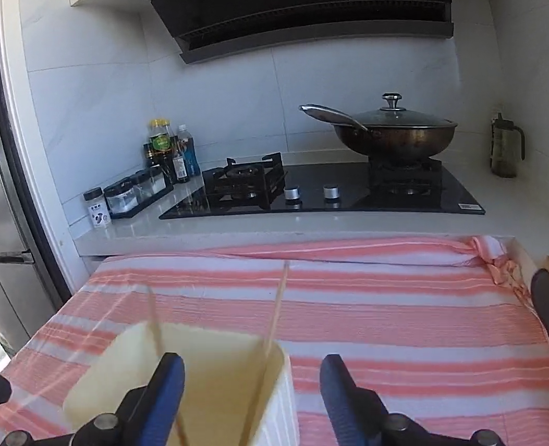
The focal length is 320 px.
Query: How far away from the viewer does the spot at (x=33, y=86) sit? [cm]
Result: 59.9 cm
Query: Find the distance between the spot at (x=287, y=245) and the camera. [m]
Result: 0.568 m
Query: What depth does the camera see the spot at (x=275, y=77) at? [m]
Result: 1.014 m
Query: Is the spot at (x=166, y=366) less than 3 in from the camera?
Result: Nope
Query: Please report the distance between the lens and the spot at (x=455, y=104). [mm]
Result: 879 mm
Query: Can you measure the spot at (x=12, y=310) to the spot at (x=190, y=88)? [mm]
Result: 1174 mm
